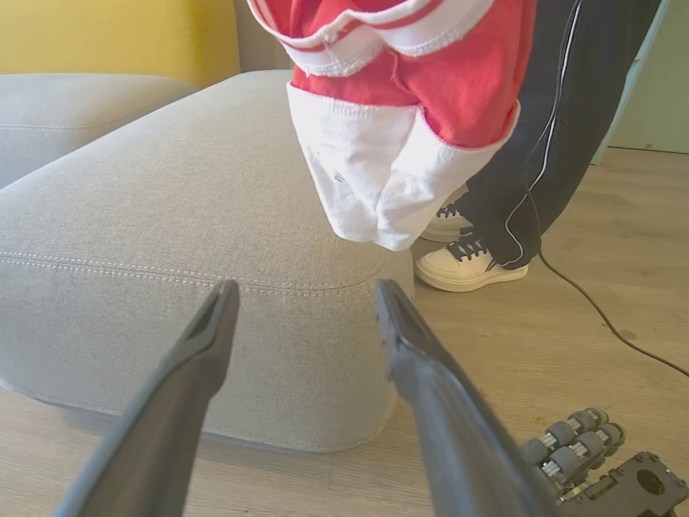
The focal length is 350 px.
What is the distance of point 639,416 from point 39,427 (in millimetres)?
987

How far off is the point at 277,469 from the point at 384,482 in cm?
15.2

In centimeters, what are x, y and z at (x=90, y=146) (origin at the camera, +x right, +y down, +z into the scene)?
(-38.2, -16.8, 49.2)

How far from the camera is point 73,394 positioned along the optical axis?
410 mm

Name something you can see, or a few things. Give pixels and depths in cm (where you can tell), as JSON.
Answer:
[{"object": "black cable", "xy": [634, 346]}, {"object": "yellow backrest", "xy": [75, 36], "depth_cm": 101.3}]

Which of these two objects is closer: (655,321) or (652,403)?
(652,403)

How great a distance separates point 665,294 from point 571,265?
211mm

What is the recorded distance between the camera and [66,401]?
42.6 cm

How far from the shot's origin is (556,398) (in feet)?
2.105

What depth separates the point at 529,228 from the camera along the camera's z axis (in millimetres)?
765

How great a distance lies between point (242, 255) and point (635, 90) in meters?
2.037

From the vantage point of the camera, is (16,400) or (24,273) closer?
(24,273)

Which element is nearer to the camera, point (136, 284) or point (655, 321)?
point (136, 284)

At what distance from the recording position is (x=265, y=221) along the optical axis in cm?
35.2

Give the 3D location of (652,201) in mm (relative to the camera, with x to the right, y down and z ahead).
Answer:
(1099, -205, 1298)

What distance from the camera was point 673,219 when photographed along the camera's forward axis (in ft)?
3.941

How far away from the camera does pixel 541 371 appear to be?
688mm

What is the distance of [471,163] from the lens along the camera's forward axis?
0.490 feet
